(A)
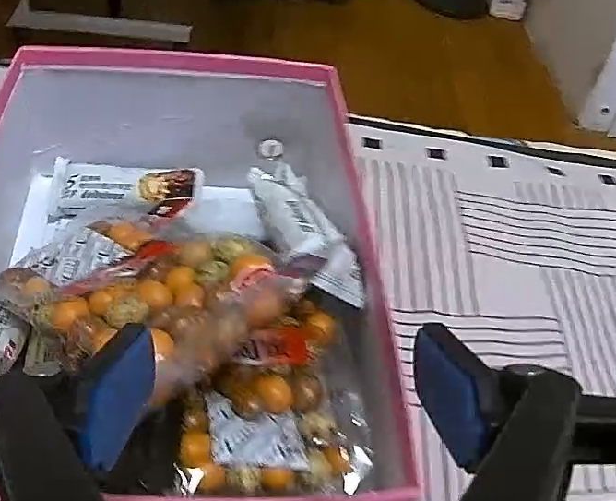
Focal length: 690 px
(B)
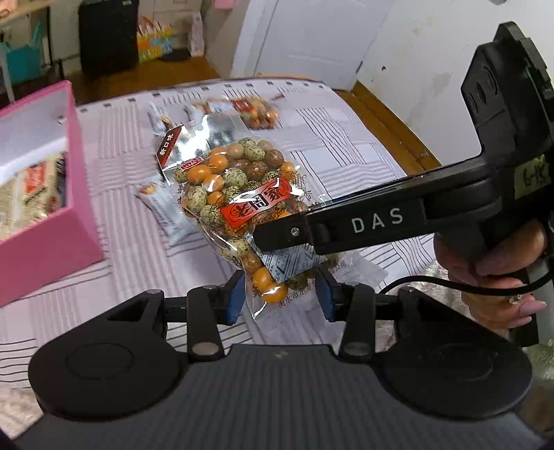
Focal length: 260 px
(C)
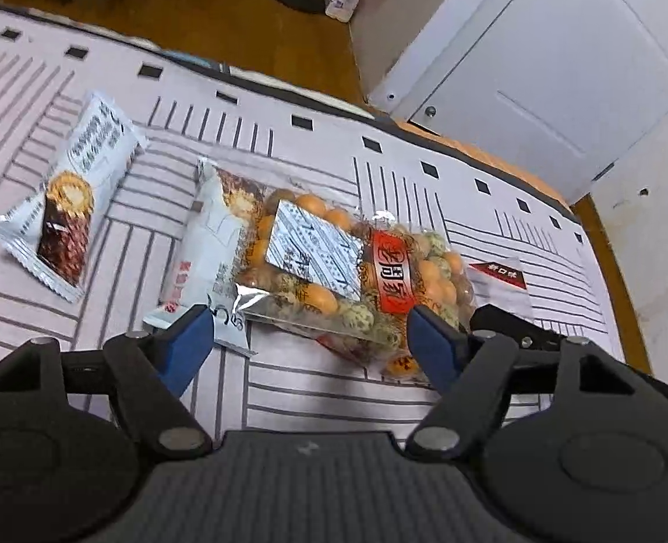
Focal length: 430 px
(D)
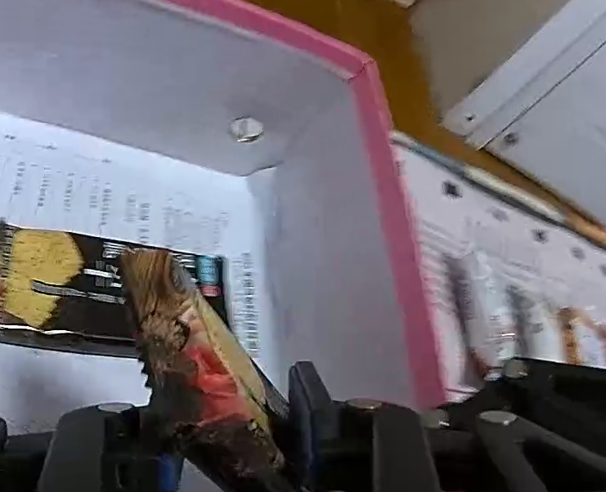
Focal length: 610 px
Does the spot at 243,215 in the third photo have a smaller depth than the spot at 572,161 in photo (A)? yes
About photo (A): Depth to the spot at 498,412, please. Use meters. 0.106 meters
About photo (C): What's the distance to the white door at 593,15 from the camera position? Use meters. 0.873 meters
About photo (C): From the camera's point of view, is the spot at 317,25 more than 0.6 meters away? yes
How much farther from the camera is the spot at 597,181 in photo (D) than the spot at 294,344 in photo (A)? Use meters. 1.244 meters
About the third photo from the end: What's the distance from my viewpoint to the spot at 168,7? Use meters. 1.177 meters
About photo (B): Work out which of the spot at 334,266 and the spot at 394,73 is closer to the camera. the spot at 334,266
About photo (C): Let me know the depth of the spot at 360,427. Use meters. 0.195 meters
